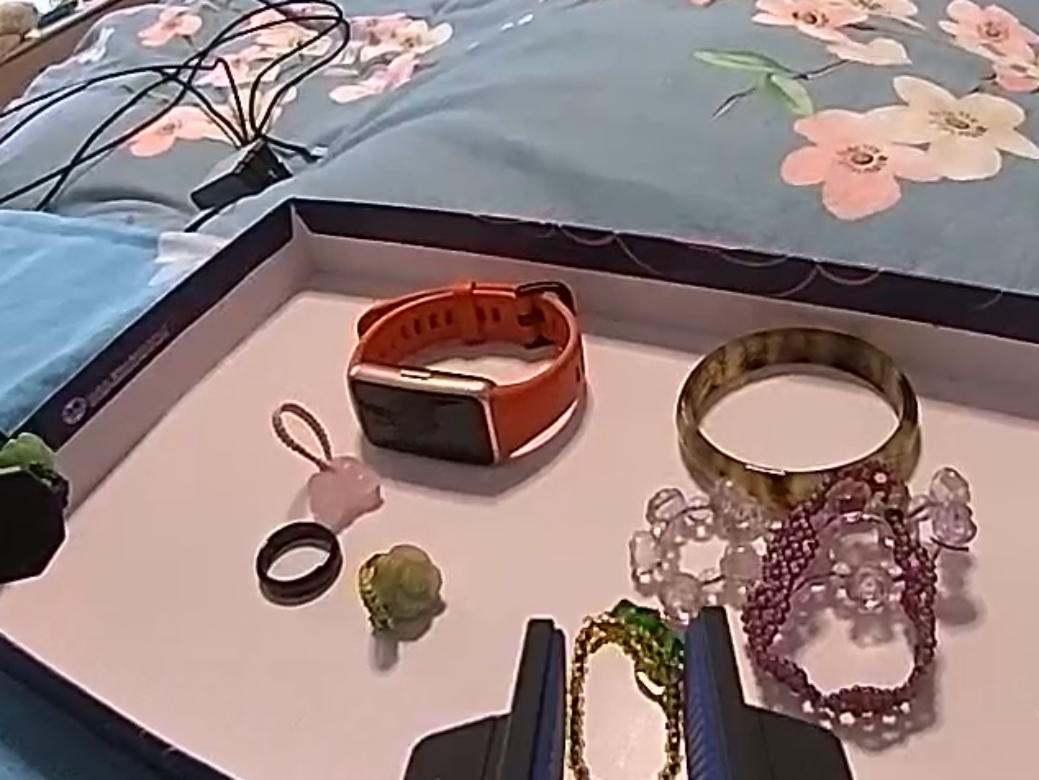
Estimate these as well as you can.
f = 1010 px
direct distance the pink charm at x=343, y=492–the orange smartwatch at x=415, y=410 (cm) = 3
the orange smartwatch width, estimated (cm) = 6
